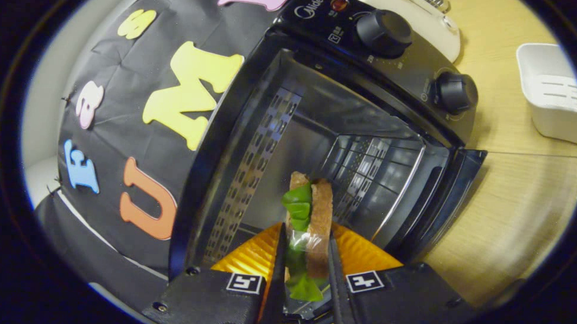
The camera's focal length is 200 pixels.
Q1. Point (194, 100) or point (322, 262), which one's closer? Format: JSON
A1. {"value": "point (322, 262)"}

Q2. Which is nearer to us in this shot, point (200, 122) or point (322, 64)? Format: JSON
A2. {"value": "point (322, 64)"}

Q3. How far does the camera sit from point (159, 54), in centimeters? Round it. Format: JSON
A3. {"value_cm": 46}

